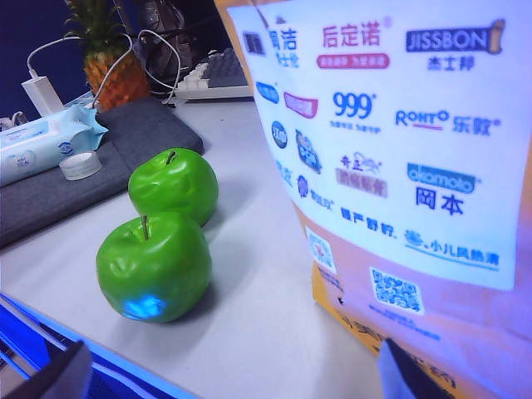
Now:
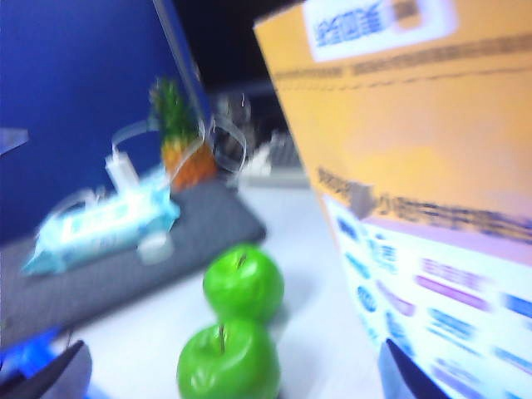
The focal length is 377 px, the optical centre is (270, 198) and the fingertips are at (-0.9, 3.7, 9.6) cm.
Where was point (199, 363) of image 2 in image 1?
[120, 250]
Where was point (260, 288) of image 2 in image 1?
[190, 183]
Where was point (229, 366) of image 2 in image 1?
[151, 250]
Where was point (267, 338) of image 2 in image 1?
[195, 226]
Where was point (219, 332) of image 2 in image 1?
[142, 221]
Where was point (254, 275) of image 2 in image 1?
[184, 171]
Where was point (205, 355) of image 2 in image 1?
[127, 243]
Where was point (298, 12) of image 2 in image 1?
out of view
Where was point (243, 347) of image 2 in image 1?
[167, 233]
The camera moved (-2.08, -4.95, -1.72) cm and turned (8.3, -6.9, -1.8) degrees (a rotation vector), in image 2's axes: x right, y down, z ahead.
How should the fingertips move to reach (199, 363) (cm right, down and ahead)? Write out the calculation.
In image 1: (120, 250)
Lens distortion: small
With the camera's turn undone = (120, 250) rotated by (-8.3, 6.9, 1.8) degrees = (165, 300)
Shift in y = 300 − 363 = -63 px
Pixels from centre = 300 − 198 = 102 px
Depth = (focal length × move down − pixels from centre × move ahead) ÷ shift = (377 × (-4.95) − 102 × (-1.72)) ÷ (-63) = (-1866.15 − (-175.44)) ÷ (-63) = -1690.71 ÷ (-63) = 26.8 cm
Right of the camera = (x − centre x) × depth ÷ focal length = (199 − 270) × 26.8 ÷ 377 = -5.0 cm
Down from the camera = (y − centre y) × depth ÷ focal length = (363 − 198) × 26.8 ÷ 377 = 11.7 cm
From the fingertips = (right, down, depth) − fingertips = (-5.0, 11.7, 26.8) − (-0.9, 3.7, 9.6) = (-4.1, 8.0, 17.2) cm
Would the fingertips close on that exact spot? no
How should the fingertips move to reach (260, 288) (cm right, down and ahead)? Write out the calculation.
In image 1: (190, 183)
Lens distortion: small
With the camera's turn undone = (190, 183) rotated by (-8.3, 6.9, 1.8) degrees = (236, 236)
Shift in y = 236 − 288 = -52 px
Pixels from centre = 236 − 198 = 38 px
Depth = (focal length × move down − pixels from centre × move ahead) ÷ shift = (377 × (-4.95) − 38 × (-1.72)) ÷ (-52) = (-1866.15 − (-65.36)) ÷ (-52) = -1800.79 ÷ (-52) = 34.6 cm
Right of the camera = (x − centre x) × depth ÷ focal length = (260 − 270) × 34.6 ÷ 377 = -0.9 cm
Down from the camera = (y − centre y) × depth ÷ focal length = (288 − 198) × 34.6 ÷ 377 = 8.3 cm
From the fingertips = (right, down, depth) − fingertips = (-0.9, 8.3, 34.6) − (-0.9, 3.7, 9.6) = (0.0, 4.6, 25.0) cm
Would the fingertips close on that exact spot? no
